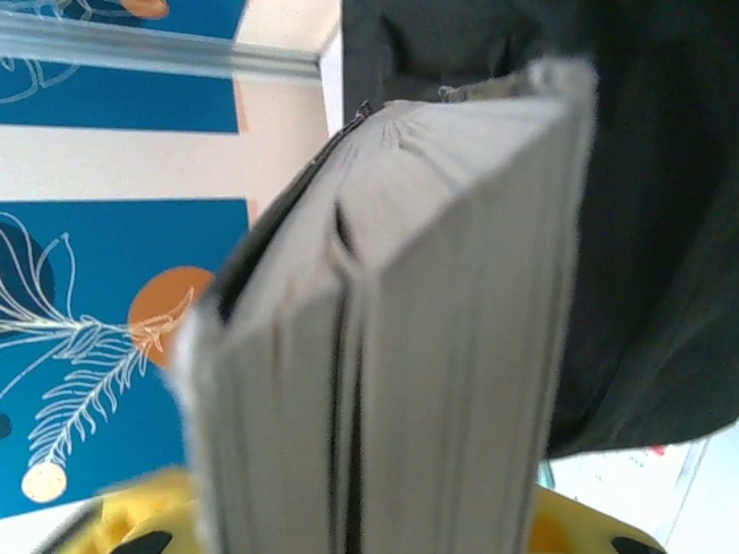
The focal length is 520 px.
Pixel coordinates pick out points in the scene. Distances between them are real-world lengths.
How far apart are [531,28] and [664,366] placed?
0.202 meters

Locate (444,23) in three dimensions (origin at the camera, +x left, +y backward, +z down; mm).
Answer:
(-53, -365, -179)

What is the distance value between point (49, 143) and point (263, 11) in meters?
0.362

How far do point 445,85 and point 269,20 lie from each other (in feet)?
1.777

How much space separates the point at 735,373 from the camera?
0.768 ft

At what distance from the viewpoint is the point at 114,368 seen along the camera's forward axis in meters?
0.728

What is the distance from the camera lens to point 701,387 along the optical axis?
0.239 metres

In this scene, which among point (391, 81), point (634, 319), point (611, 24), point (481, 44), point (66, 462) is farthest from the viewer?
point (66, 462)

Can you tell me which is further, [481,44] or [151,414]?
[151,414]

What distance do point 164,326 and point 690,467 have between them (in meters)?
0.675

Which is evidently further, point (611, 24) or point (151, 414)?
point (151, 414)

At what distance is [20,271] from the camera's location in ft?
2.301

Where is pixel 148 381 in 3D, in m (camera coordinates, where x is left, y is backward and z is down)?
(0.317, -0.742, 0.151)

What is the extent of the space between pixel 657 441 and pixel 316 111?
797 millimetres

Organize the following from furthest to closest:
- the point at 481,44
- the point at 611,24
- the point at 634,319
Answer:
the point at 481,44 > the point at 611,24 > the point at 634,319

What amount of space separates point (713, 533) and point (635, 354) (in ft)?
0.644

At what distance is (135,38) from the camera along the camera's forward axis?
2.588ft

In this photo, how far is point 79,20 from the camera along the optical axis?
0.743 m

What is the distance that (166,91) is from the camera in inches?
32.36

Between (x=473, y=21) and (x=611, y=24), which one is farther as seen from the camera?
(x=473, y=21)

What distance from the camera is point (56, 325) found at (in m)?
0.707

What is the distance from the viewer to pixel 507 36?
1.030 ft

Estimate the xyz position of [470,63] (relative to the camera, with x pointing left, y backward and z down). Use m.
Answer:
(-0.067, -0.344, -0.142)
